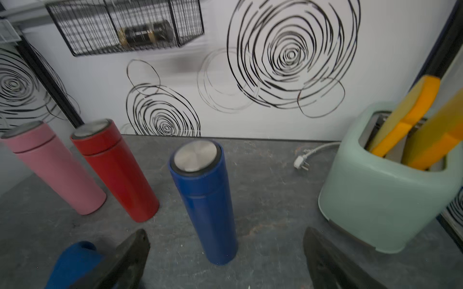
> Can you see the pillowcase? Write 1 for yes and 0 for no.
0
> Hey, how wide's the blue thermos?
57 millimeters
